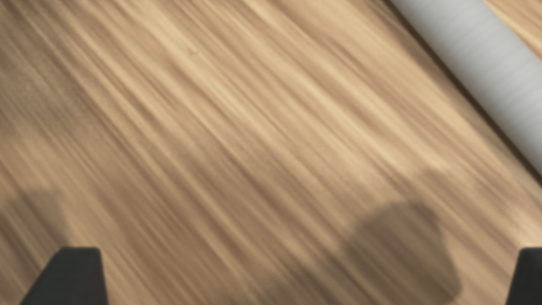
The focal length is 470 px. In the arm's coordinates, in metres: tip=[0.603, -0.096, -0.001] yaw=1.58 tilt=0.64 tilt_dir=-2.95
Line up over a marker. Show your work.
Marker: pixel (490, 65)
Spot straight below the gripper: (310, 279)
Gap right in the image ~ 0.039 m
Gap up in the image ~ 0.046 m
Image right, in the arm's axes = (cos(yaw), sin(yaw)) = (cos(1.58), sin(1.58)) = (-0.009, 1.000)
Image up, in the arm's axes = (-sin(yaw), cos(yaw)) = (-1.000, -0.009)
Move = gap right * image right + gap up * image up = 0.039 * (-0.009, 1.000) + 0.046 * (-1.000, -0.009) = (-0.046, 0.039) m
Target = tip + move = (0.603, -0.096) + (-0.046, 0.039) = (0.557, -0.057) m
Length of the move = sqrt((-0.046)**2 + 0.039**2) = 0.060 m
Lined up before the move (within 0.02 m)? 0.060 >= 0.02, so no
